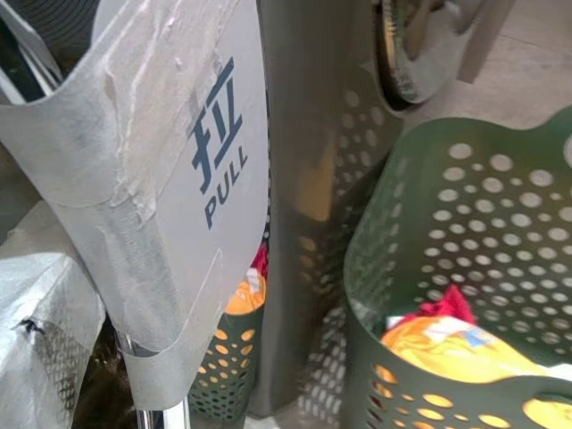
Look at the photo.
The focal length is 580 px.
the spot at 386,248 z distance from camera: 566 mm.
the spot at 506,284 z distance from camera: 558 mm.
the spot at 439,144 z distance from camera: 494 mm.
